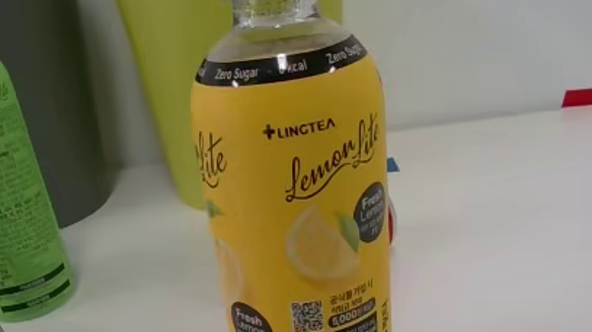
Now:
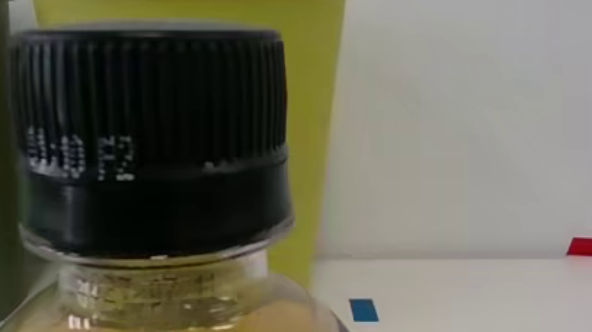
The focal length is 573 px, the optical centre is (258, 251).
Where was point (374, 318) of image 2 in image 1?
[395, 169]
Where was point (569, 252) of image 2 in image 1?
[564, 104]
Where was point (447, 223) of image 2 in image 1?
[453, 91]
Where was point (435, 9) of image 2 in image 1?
out of view
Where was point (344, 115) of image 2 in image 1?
[353, 6]
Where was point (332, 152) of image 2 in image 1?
hidden
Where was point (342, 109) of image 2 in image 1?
[351, 1]
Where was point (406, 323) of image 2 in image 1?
[422, 170]
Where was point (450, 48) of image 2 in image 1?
out of view
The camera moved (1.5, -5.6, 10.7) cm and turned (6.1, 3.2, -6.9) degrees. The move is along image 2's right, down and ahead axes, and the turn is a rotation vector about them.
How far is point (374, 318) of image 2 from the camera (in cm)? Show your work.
Same point in image 1: (395, 169)
Lens distortion: small
Corrected for the turn = (395, 169) rotated by (-6.1, -3.2, 6.9) degrees = (366, 246)
Shift in y = 246 - 318 = -72 px
Pixels from centre = 246 - 251 = -5 px
Depth = (focal length × move down - pixels from centre × move ahead) / shift = (573 × (-5.6) - (-5) × 10.7) / (-72) = (-3208.8 - (-53.5)) / (-72) = -3155.3 / (-72) = 43.8 cm
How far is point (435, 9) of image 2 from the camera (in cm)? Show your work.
Same point in image 1: out of view, so can't triangulate
Depth by eye ≈ 45.8 cm
